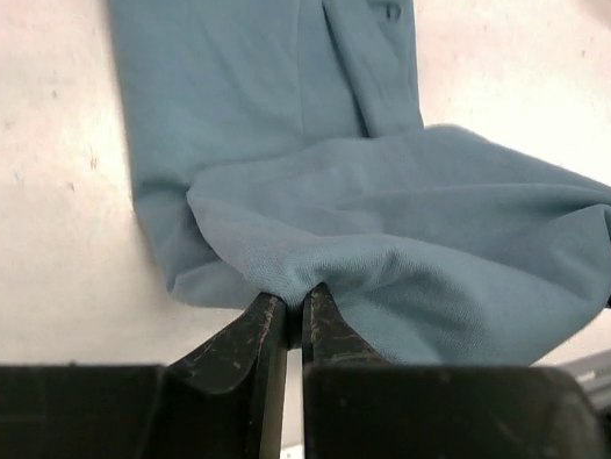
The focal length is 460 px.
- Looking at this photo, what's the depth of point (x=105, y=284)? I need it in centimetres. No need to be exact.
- 28 centimetres.
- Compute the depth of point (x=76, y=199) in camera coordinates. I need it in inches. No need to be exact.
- 11 inches.
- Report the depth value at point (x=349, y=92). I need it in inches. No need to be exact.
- 13 inches.
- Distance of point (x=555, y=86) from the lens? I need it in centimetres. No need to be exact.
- 43 centimetres.
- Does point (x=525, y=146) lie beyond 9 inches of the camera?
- Yes.
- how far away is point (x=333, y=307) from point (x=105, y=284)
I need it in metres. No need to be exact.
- 0.21 metres.
